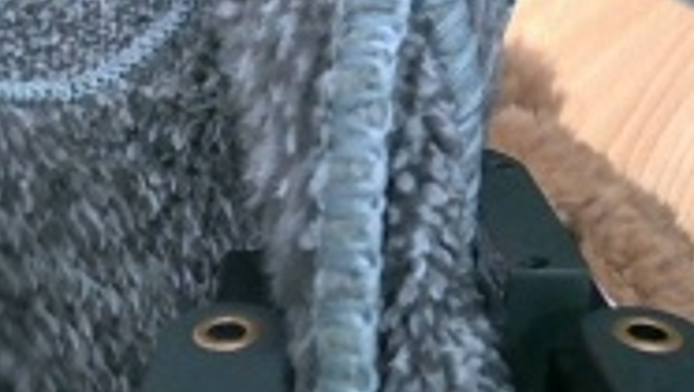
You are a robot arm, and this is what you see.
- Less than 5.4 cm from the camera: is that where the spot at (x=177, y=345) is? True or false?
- False.
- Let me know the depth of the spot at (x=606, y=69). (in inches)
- It's roughly 14.3 in from the lens.
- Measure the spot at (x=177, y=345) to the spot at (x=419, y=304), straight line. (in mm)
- Around 23 mm, point to point.
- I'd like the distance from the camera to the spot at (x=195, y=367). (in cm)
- I'd estimate 7.2 cm.
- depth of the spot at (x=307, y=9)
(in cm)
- I'd say 8.3 cm.
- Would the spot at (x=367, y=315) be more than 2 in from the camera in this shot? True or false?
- True.
